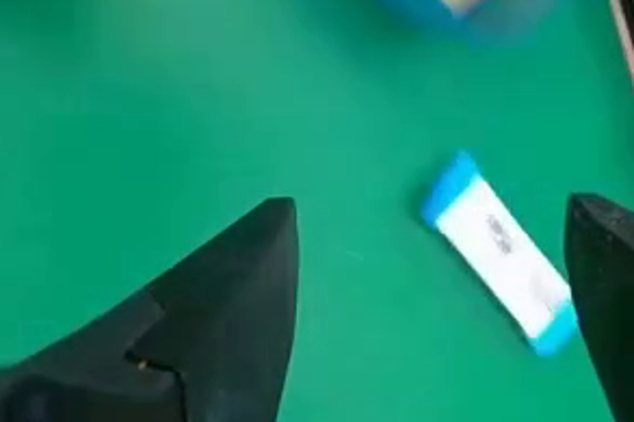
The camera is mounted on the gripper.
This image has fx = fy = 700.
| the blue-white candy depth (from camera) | 0.308 m |
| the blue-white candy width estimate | 0.029 m |
